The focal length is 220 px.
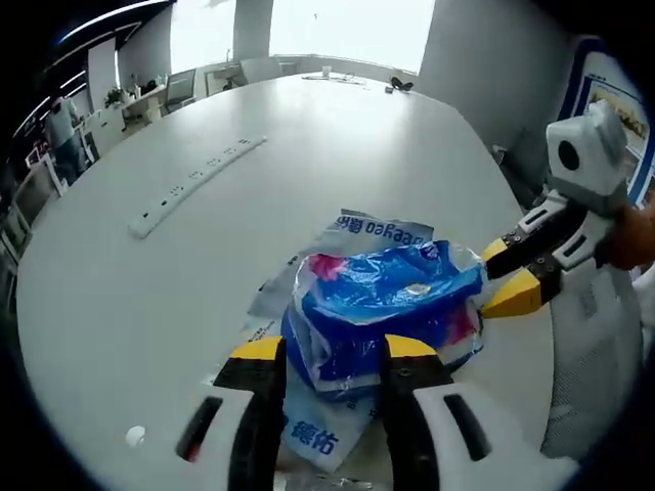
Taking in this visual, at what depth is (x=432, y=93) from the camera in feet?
5.182

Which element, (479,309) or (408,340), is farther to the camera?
(479,309)

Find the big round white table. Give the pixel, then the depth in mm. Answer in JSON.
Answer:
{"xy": [339, 154], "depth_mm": 354}

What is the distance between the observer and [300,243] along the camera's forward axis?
0.718 feet

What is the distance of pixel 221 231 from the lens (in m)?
0.216

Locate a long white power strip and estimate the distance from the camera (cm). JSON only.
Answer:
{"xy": [194, 184], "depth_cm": 26.4}

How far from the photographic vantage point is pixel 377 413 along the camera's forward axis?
10.2 cm

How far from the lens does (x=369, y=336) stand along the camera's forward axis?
12.2 cm

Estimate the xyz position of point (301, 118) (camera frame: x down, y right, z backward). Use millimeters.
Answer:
(-311, -80, -469)

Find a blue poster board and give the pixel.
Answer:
(628, 113)

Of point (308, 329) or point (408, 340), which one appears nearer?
point (408, 340)

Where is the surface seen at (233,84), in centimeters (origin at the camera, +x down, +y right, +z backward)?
(-201.5, -126.3, -196.5)

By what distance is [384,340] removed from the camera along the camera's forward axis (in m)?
0.106

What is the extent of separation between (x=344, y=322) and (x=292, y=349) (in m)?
0.043

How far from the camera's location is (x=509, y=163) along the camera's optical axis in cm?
134.9

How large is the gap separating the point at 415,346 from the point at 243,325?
0.130m

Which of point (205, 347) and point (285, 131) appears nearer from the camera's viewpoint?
point (205, 347)

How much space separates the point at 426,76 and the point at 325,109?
179.7cm

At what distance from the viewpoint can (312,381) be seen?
0.359 ft

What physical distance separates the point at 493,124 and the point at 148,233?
8.277 feet
